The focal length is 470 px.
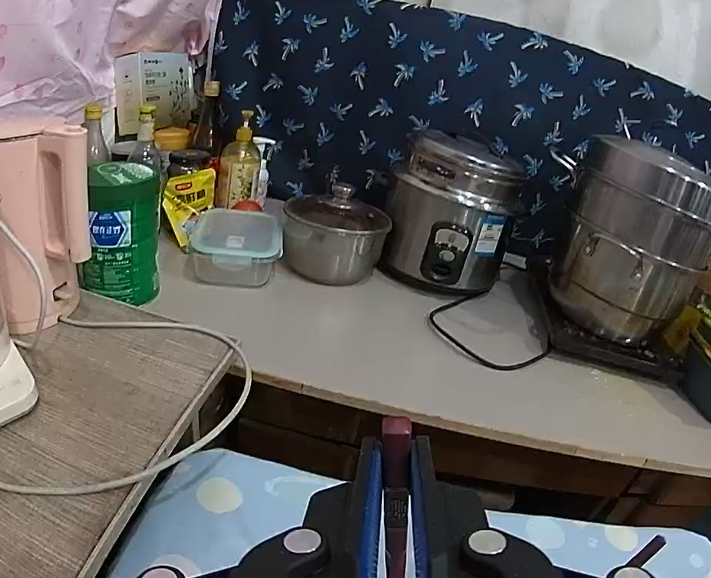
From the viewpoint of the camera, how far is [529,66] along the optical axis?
86.1 cm

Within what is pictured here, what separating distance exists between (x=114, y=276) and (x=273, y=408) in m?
0.315

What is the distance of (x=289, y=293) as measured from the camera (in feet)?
2.435

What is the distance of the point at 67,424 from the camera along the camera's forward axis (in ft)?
1.239

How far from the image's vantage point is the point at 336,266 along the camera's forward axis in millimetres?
774

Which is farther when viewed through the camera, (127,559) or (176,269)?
(176,269)

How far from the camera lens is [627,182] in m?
0.620

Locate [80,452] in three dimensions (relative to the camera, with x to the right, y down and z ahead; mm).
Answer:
(-254, 141, 355)

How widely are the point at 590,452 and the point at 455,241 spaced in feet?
1.311

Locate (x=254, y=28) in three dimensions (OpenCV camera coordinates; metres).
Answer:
(-0.241, -0.598, 0.945)

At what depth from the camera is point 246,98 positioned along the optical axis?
3.373ft

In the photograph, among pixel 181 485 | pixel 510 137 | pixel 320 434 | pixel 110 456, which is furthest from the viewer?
pixel 510 137

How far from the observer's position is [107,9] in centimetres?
62.3

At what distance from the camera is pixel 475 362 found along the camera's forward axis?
66.2 centimetres

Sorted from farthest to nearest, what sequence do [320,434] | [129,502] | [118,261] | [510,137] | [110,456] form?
[510,137]
[320,434]
[118,261]
[110,456]
[129,502]

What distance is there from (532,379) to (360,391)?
271mm

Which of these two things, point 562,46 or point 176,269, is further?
point 562,46

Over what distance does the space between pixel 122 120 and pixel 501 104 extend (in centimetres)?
77.7

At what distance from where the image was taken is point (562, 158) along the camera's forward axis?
2.924ft

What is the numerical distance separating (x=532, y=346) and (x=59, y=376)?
68.8 cm

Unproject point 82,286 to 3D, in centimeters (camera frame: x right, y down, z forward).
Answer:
(-39.2, -1.1, 59.1)

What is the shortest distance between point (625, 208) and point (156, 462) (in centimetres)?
70.0

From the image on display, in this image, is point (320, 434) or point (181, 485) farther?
point (320, 434)
